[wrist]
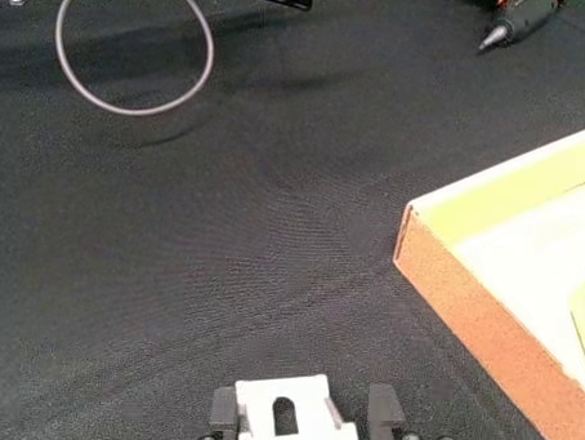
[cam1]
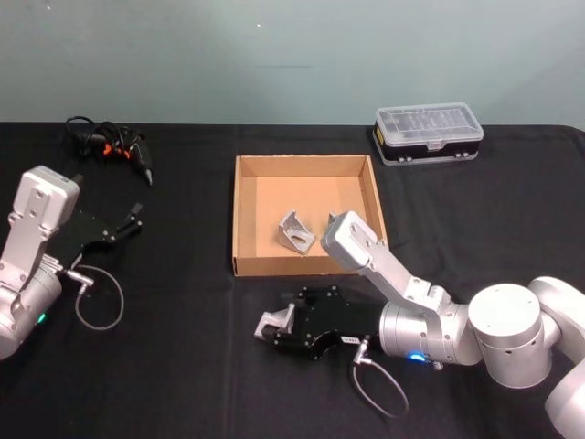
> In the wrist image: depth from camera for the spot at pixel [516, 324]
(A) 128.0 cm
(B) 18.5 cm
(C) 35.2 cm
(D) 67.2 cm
(B)
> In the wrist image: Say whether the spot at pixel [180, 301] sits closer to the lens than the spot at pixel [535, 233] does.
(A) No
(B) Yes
(B)
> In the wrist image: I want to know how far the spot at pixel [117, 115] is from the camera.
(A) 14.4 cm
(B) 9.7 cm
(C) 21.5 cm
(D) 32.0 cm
(D)
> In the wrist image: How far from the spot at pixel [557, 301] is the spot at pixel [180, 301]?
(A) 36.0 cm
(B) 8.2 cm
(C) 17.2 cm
(C)
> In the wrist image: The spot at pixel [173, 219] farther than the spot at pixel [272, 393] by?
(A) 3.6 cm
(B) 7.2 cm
(B)
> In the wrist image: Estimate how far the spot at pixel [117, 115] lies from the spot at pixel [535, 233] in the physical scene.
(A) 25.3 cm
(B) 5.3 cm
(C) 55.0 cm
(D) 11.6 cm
(A)
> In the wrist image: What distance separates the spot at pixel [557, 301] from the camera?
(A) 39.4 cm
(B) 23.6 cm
(B)
